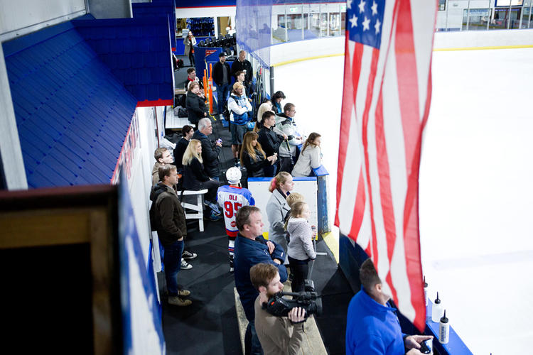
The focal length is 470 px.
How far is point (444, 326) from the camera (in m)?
3.598
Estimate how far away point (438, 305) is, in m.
3.771
